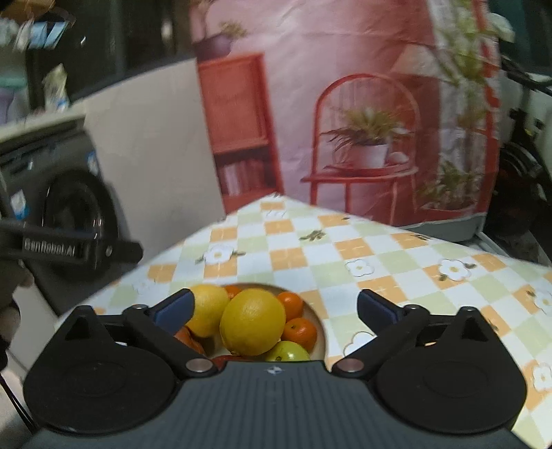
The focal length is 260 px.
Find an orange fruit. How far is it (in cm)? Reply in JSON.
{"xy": [299, 331], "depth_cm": 23.4}
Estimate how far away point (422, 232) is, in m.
0.992
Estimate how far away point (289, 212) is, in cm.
55.4
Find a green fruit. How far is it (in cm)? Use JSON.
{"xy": [286, 351], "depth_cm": 20.0}
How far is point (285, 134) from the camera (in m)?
0.778
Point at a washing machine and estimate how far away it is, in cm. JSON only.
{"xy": [62, 150], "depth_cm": 74.4}
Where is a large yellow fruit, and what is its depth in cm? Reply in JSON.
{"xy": [254, 318], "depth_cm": 19.1}
